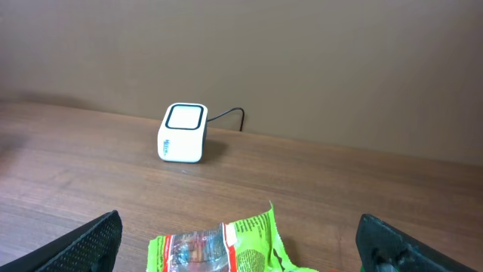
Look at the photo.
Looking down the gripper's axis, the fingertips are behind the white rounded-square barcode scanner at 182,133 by 367 millimetres.
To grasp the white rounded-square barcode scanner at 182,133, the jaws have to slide left.
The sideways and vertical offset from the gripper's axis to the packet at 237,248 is 3 millimetres to the left and 149 millimetres down.
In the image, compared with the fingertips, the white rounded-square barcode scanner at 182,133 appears higher.
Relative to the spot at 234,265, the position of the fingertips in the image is higher.
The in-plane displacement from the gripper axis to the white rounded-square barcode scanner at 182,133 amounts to 115 millimetres to the left and 125 millimetres down.
